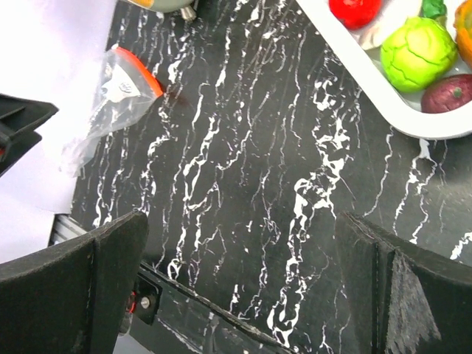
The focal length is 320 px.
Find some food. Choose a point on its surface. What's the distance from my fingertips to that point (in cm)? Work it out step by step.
Where the fingertips would meet: pixel (240, 217), depth ≈ 14.9 cm
Food: pixel (419, 49), depth ≈ 29.4 cm
Ahead = object depth − fingertip depth = 29.4 − 14.9 = 14.5 cm
Right of the fingertips ≈ 15.8 cm
Down from the fingertips ≈ -13.8 cm
Distance = √(ahead² + right² + down²) = √(14.5² + 15.8² + (-13.8)²) = 25.5 cm
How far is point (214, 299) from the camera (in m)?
0.48
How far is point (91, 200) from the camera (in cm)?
69.8
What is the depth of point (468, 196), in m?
0.32
